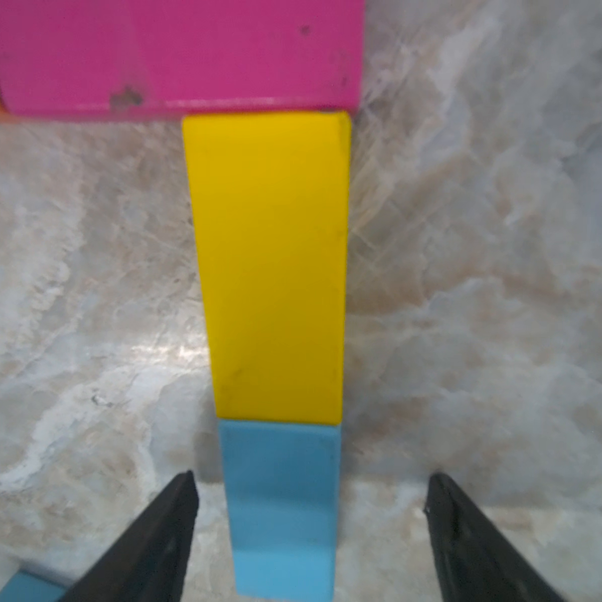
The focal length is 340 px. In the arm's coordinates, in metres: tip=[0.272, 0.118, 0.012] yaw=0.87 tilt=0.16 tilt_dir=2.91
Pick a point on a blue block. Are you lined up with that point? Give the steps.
Blue block: at (281, 516)
Spot straight below the gripper: (319, 493)
Gap right in the picture ≈ -0.009 m
Gap up in the picture ≈ 0.001 m
Picture right, in the arm's axes = (cos(yaw), sin(yaw)) = (cos(0.87), sin(0.87)) = (0.645, 0.764)
Picture up, in the arm's axes = (-sin(yaw), cos(yaw)) = (-0.764, 0.645)
Move = gap right · picture right + gap up · picture up = -0.009 · (0.645, 0.764) + 0.001 · (-0.764, 0.645) = (-0.007, -0.006) m
New position = tip + move = (0.272, 0.118) + (-0.007, -0.006) = (0.265, 0.112) m
Distance to move = √((-0.007)² + (-0.006)²) = 0.009 m
Lined up (within 0.02 m)? 0.009 < 0.02, so yes
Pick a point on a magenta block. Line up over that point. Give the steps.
Magenta block: at (169, 51)
Spot straight below the gripper: (319, 493)
Gap right in the picture ≈ -0.025 m
Gap up in the picture ≈ 0.097 m
Picture right, in the arm's axes = (cos(yaw), sin(yaw)) = (cos(0.87), sin(0.87)) = (0.645, 0.764)
Picture up, in the arm's axes = (-sin(yaw), cos(yaw)) = (-0.764, 0.645)
Move = gap right · picture right + gap up · picture up = -0.025 · (0.645, 0.764) + 0.097 · (-0.764, 0.645) = (-0.090, 0.043) m
New position = tip + move = (0.272, 0.118) + (-0.090, 0.043) = (0.182, 0.161) m
Distance to move = √((-0.090)² + 0.043²) = 0.100 m
Lined up before the move (within 0.02 m)? 0.100 ≥ 0.02, so no
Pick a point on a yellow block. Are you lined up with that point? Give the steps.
Yellow block: at (274, 260)
Spot straight below the gripper: (319, 493)
Gap right in the picture ≈ -0.009 m
Gap up in the picture ≈ 0.065 m
Picture right, in the arm's axes = (cos(yaw), sin(yaw)) = (cos(0.87), sin(0.87)) = (0.645, 0.764)
Picture up, in the arm's axes = (-sin(yaw), cos(yaw)) = (-0.764, 0.645)
Move = gap right · picture right + gap up · picture up = -0.009 · (0.645, 0.764) + 0.065 · (-0.764, 0.645) = (-0.055, 0.035) m
New position = tip + move = (0.272, 0.118) + (-0.055, 0.035) = (0.217, 0.153) m
Distance to move = √((-0.055)² + 0.035²) = 0.065 m
Lined up (within 0.02 m)? 0.065 ≥ 0.02, so no
